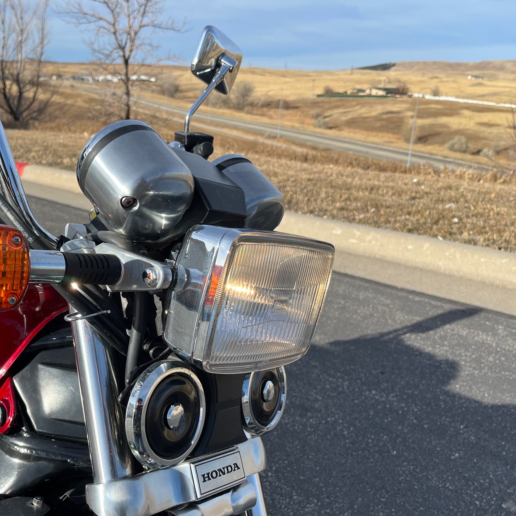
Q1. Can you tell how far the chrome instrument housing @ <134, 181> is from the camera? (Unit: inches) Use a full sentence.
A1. In camera coordinates, the chrome instrument housing @ <134, 181> has a depth of 35.4 in.

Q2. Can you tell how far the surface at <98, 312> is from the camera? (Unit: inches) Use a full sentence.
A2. In camera coordinates, the surface at <98, 312> has a depth of 37.0 in.

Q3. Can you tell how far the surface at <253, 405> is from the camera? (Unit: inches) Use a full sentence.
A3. In camera coordinates, the surface at <253, 405> has a depth of 41.2 in.

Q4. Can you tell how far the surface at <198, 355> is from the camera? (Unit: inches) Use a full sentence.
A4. In camera coordinates, the surface at <198, 355> has a depth of 35.2 in.

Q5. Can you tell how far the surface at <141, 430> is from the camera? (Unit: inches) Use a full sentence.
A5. In camera coordinates, the surface at <141, 430> has a depth of 36.1 in.

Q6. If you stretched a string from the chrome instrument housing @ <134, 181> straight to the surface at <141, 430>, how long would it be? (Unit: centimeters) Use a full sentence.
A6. Measured in 3D, the distance from the chrome instrument housing @ <134, 181> to the surface at <141, 430> is 23.2 cm.

